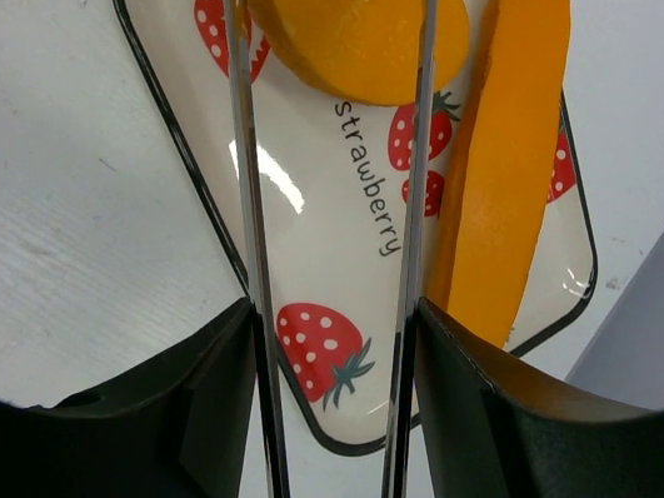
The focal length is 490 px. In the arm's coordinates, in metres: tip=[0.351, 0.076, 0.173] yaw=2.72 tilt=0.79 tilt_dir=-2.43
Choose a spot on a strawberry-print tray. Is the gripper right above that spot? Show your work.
Strawberry-print tray: pixel (333, 155)
Going straight down, the gripper lands at: (232, 222)
Error right in the image ≈ 0.066 m
Error up in the image ≈ 0.039 m
Image right, in the arm's axes = (cos(yaw), sin(yaw)) = (cos(2.72), sin(2.72)) = (-0.912, 0.409)
Image up, in the arm's axes = (-sin(yaw), cos(yaw)) = (-0.409, -0.912)
Move = error right × image right + error up × image up = 0.066 × (-0.912, 0.409) + 0.039 × (-0.409, -0.912) = (-0.076, -0.009) m
New position = tip + move = (0.351, 0.076) + (-0.076, -0.009) = (0.275, 0.067) m
Distance to move = √((-0.076)² + (-0.009)²) = 0.077 m
Lined up (within 0.02 m)? 0.077 ≥ 0.02, so no
